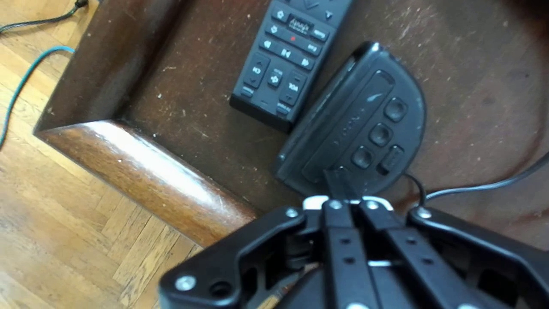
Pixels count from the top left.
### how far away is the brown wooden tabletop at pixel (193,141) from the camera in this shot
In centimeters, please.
I'd estimate 22.1 centimeters.

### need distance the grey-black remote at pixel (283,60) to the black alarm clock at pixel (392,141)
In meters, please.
0.080 meters

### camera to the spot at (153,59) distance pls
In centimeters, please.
21.6 centimeters, roughly.

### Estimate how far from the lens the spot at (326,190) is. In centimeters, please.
Its depth is about 14.8 centimeters.

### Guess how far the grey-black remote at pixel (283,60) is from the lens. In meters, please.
Close to 0.191 meters.

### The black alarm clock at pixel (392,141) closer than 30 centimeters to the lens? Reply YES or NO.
YES.

